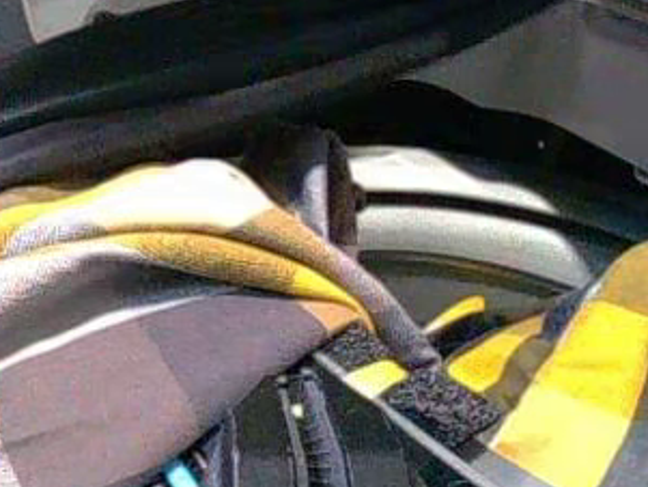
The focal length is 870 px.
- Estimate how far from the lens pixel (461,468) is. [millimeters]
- It's about 113 mm away.
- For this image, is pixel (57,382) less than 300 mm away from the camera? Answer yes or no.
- yes
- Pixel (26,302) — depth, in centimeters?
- Around 13.3 cm.
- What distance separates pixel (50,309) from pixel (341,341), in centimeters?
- Somewhere around 4.6 cm.
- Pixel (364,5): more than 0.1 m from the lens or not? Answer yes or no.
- yes
